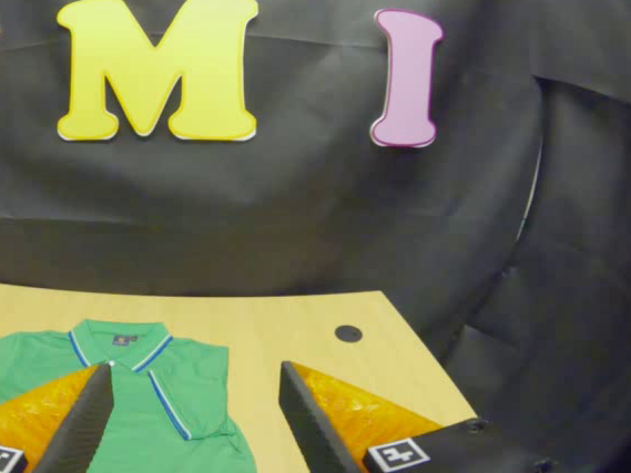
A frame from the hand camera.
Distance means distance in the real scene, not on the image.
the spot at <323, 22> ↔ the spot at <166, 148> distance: 39.4 centimeters
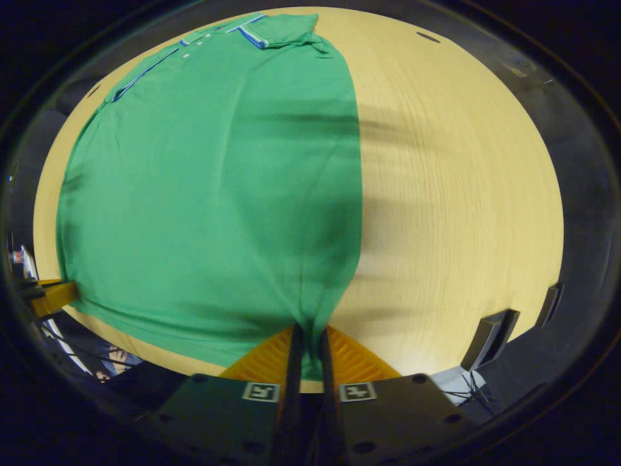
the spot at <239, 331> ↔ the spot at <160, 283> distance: 7.5 centimeters
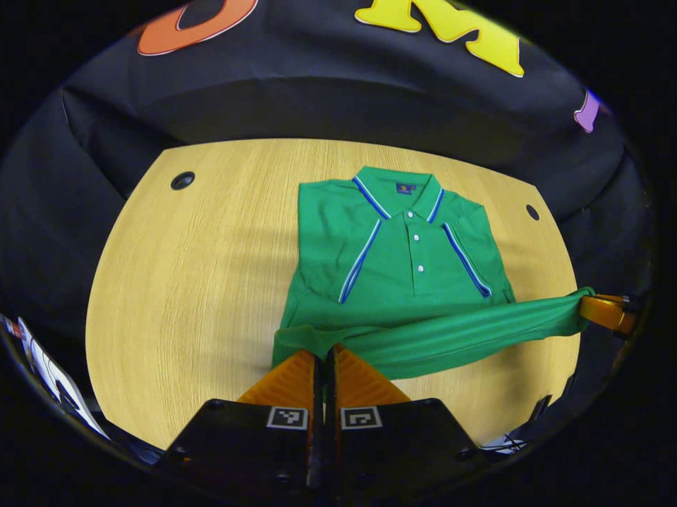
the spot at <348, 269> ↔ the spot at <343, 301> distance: 5.2 centimeters
